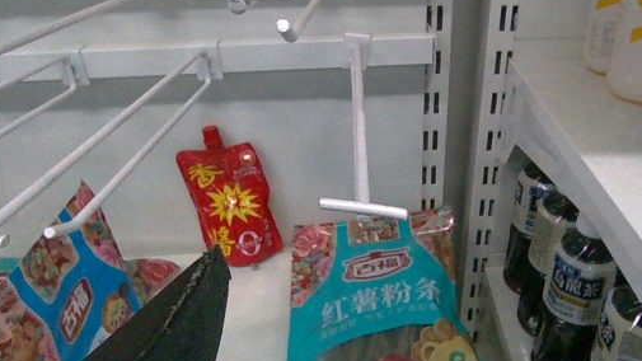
[request] With respect to the picture, does the teal snack packet head down or up to reach the red pouch?
[reply] up
[request] I need the teal snack packet at the red pouch. Do I move it left or right in the picture?
[reply] left
[request] Is the red pouch too wide for a 0.13 metres grip? (yes/no)
[reply] No
